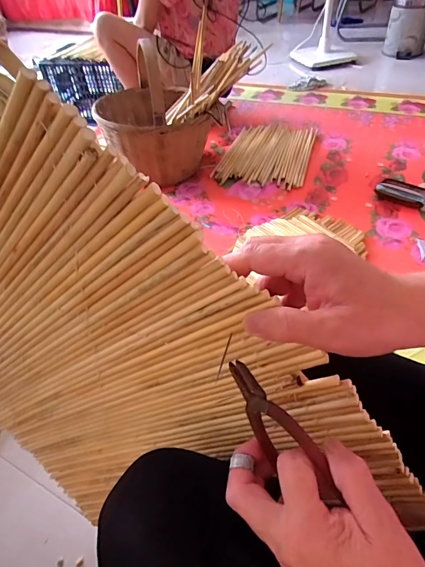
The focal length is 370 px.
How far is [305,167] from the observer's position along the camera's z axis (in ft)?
4.497

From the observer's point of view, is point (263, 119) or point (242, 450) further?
point (263, 119)

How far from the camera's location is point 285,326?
216mm

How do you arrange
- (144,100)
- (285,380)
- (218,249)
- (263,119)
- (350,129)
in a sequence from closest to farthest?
(285,380)
(218,249)
(144,100)
(350,129)
(263,119)

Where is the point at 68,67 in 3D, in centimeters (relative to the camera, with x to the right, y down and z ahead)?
(-61.8, -92.9, 160.7)

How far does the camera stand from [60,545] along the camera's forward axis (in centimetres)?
61.5

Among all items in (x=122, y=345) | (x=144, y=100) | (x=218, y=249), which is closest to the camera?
(x=122, y=345)

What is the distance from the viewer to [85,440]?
47.6 centimetres

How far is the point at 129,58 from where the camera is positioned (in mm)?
1422

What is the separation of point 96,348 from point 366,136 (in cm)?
152.0

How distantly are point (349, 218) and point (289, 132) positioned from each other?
1.894ft

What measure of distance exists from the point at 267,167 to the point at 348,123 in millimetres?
496

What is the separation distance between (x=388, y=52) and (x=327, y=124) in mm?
894

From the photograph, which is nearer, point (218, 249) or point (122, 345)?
point (122, 345)

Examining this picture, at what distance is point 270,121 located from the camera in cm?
175.7

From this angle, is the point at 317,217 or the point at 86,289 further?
the point at 317,217

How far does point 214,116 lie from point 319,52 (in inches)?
48.59

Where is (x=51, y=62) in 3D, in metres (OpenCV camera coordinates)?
(-0.706, -0.972, 1.638)

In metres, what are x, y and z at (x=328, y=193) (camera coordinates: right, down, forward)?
(0.395, -0.307, 1.270)

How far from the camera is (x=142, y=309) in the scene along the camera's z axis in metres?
0.280

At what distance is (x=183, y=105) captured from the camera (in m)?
1.170

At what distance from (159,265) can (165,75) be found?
1.525m

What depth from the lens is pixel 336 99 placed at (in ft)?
5.873
